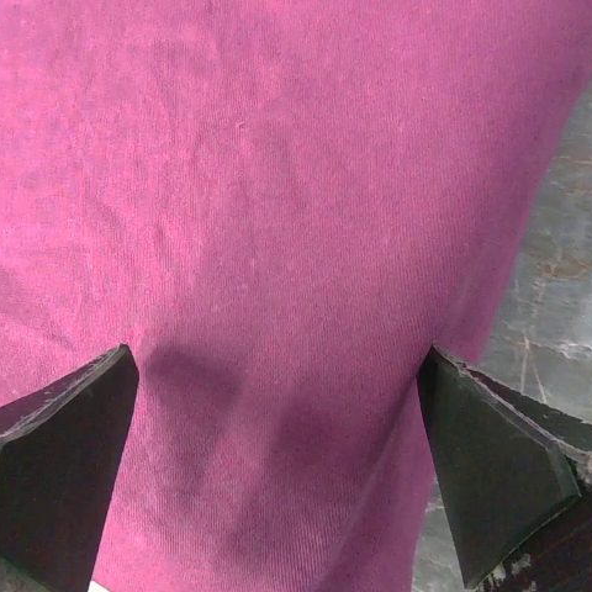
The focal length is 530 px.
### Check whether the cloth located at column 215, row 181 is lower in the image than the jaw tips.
no

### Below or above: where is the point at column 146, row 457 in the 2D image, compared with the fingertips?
below

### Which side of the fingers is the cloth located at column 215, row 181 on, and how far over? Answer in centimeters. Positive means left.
1.9

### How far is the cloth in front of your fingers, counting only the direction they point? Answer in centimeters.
5.3

